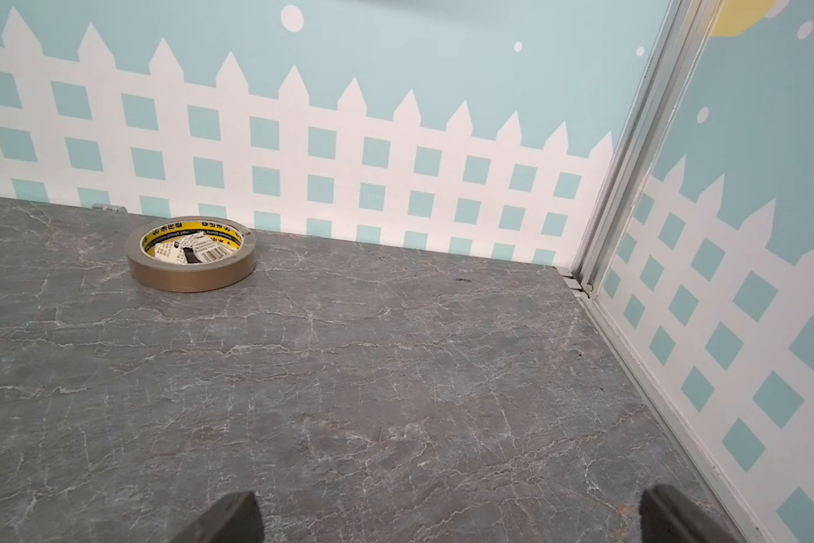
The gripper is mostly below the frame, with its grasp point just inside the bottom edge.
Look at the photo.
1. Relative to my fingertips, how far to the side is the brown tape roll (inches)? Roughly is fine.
That's 9 in to the left.
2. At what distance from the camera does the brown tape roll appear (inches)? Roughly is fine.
Roughly 13 in.
